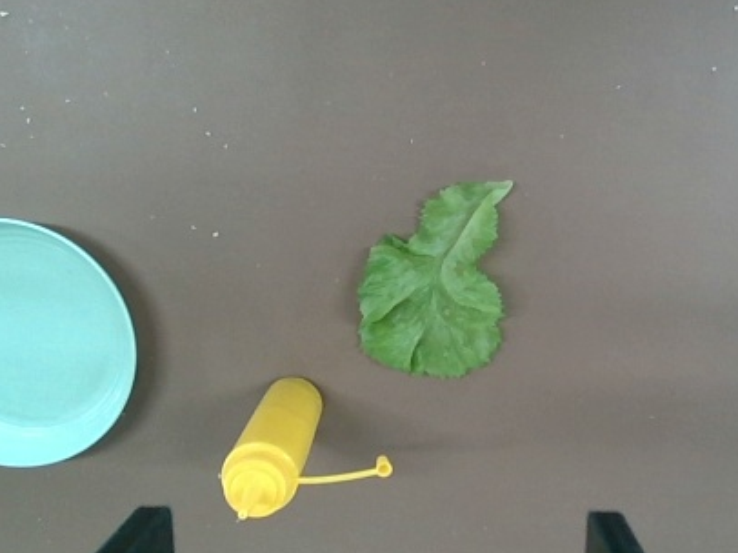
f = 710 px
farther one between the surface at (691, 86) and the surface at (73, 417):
the surface at (73, 417)
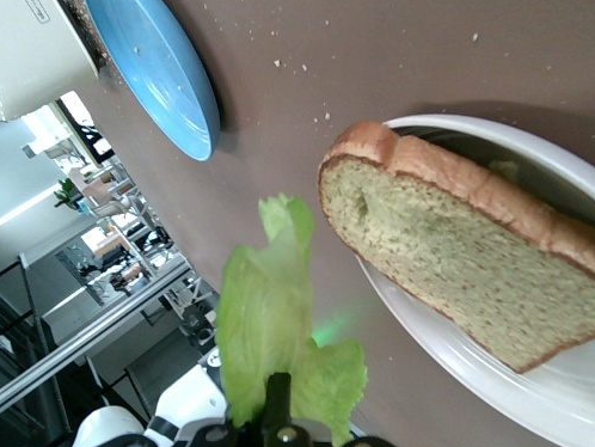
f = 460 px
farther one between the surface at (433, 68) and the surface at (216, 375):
the surface at (216, 375)
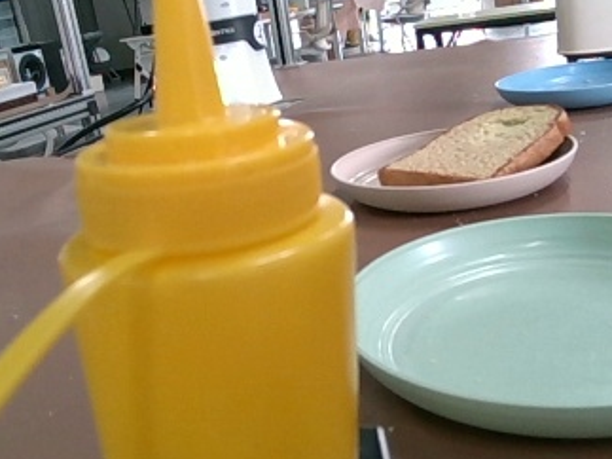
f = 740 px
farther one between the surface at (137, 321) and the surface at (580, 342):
the surface at (580, 342)
